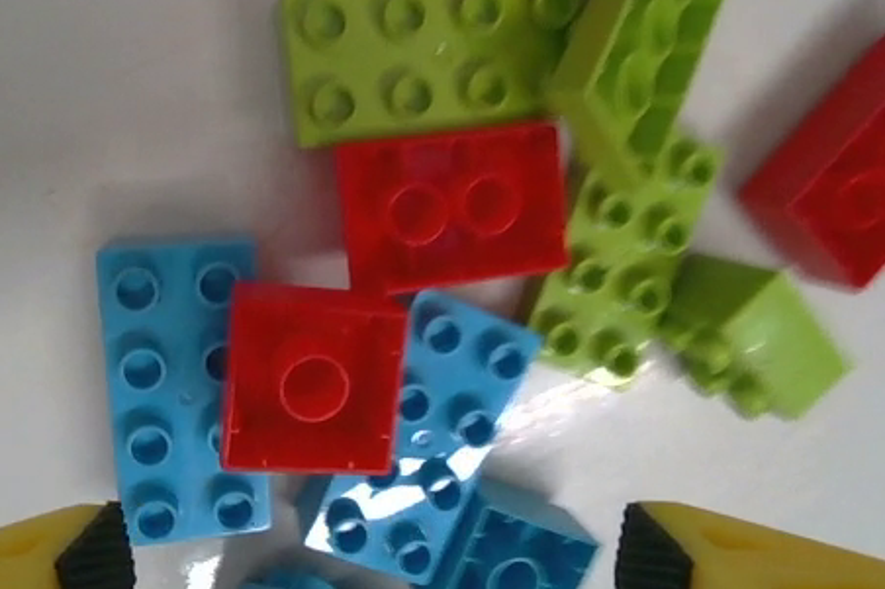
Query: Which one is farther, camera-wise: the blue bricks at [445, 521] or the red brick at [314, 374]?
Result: the blue bricks
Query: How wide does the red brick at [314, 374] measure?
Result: It's about 32 mm across.
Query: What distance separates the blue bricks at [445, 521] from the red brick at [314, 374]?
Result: It's about 57 mm.
